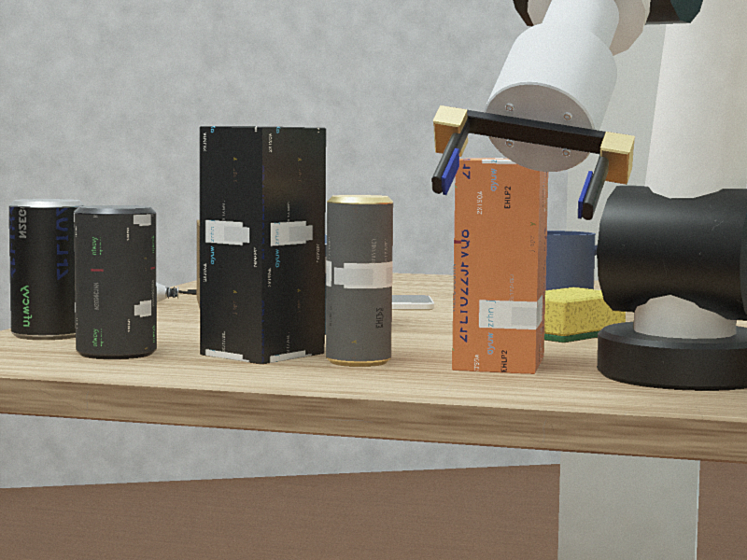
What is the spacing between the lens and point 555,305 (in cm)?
120.7

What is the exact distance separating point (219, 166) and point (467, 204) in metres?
0.204

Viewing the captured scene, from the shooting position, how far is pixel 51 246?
1.177 meters

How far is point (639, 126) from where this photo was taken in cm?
227.7

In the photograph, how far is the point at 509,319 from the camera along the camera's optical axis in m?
1.040

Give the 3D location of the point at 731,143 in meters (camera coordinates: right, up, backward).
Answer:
(0.268, 0.102, -1.008)

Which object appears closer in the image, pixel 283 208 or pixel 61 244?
pixel 283 208

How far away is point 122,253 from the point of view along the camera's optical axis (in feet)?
3.532

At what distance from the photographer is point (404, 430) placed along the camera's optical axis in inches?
36.92

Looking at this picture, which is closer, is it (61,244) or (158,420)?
(158,420)

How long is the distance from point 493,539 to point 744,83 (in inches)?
96.87

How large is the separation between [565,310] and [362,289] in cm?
23.2

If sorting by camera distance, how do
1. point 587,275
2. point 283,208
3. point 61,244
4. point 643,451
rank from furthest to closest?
point 587,275
point 61,244
point 283,208
point 643,451

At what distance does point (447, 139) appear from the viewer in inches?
30.82

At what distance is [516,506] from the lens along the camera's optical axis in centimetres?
364.9

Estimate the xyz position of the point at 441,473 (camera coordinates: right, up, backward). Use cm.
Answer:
(20.1, -57.5, -399.9)

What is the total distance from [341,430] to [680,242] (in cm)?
28.2
